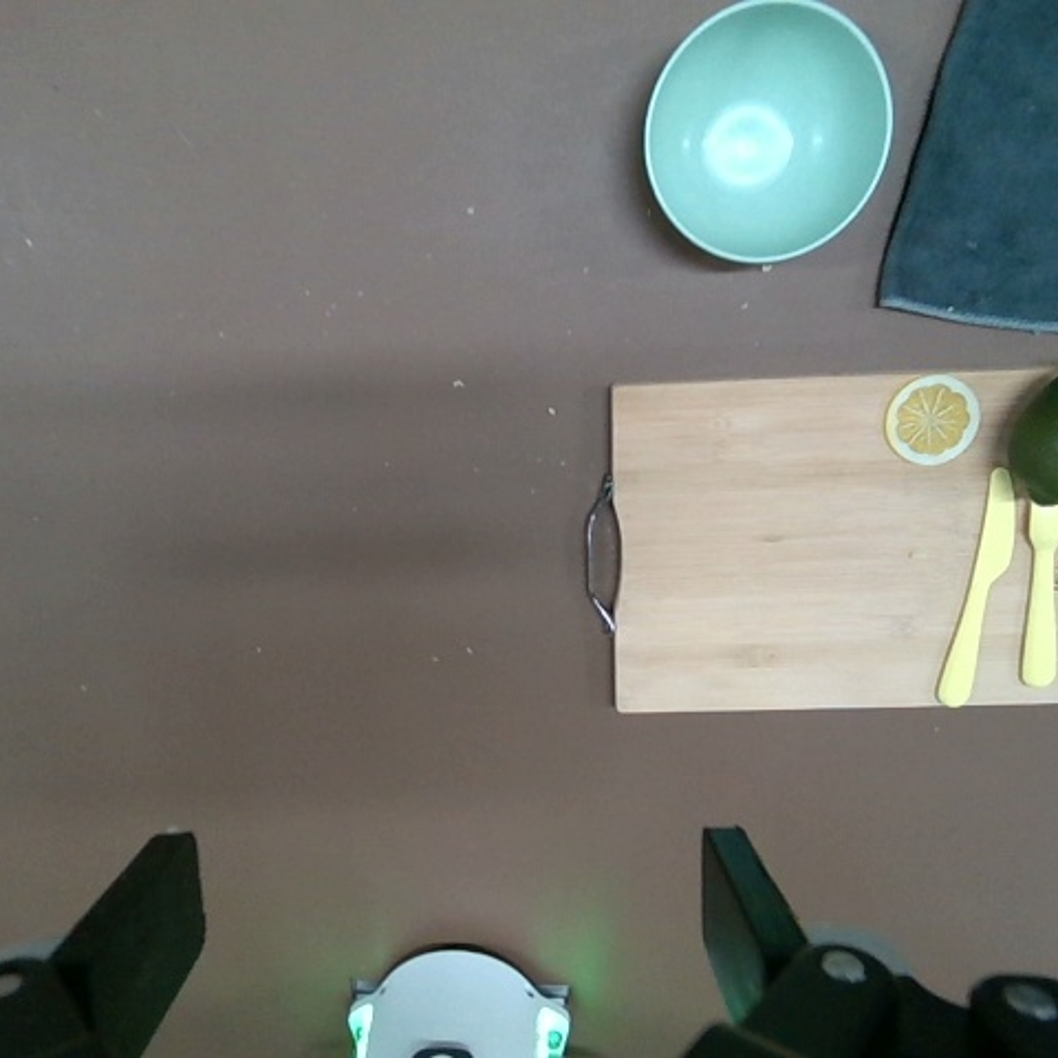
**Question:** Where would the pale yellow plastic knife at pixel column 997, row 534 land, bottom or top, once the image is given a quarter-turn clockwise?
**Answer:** Bottom

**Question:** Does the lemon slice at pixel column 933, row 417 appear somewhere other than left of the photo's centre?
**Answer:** Yes

